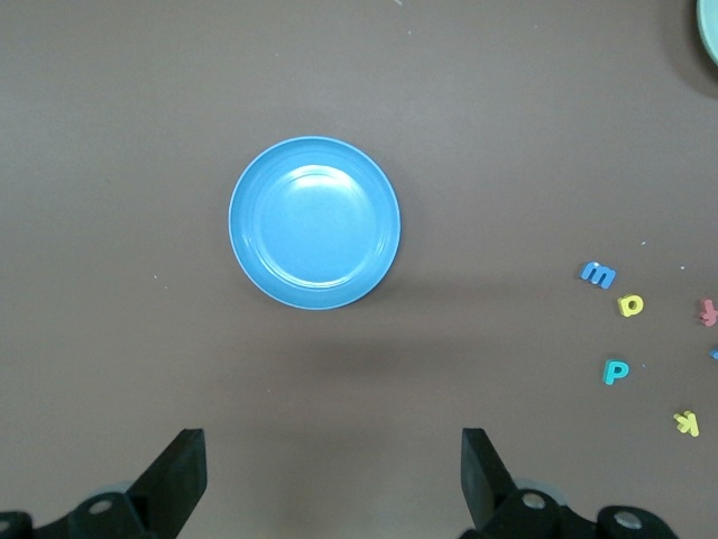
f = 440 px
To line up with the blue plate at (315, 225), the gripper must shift left.
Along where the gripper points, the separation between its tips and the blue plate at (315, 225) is 359 millimetres.
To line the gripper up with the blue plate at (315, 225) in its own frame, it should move 45 millimetres to the left and 89 millimetres up.
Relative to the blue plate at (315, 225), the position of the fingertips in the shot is lower.
